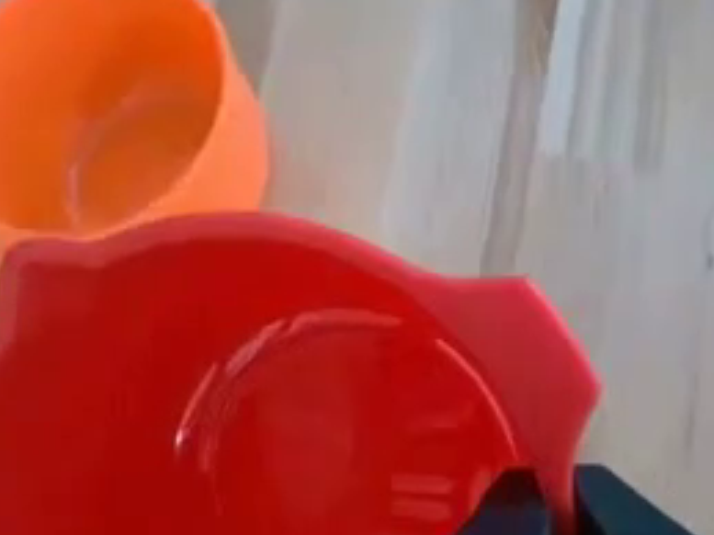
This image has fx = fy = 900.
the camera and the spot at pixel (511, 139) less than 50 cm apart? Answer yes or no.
Yes

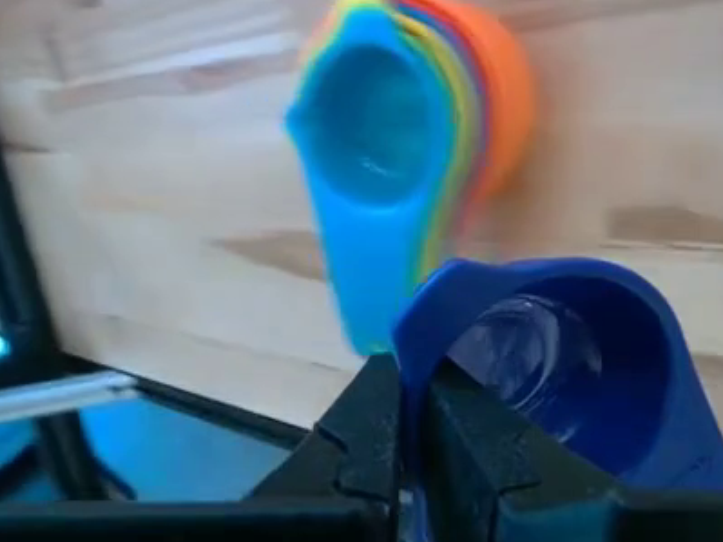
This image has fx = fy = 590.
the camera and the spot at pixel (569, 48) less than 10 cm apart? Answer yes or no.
No

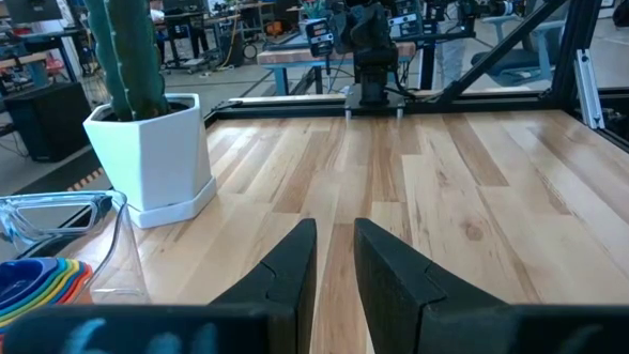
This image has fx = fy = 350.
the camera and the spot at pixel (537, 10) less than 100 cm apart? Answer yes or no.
Yes

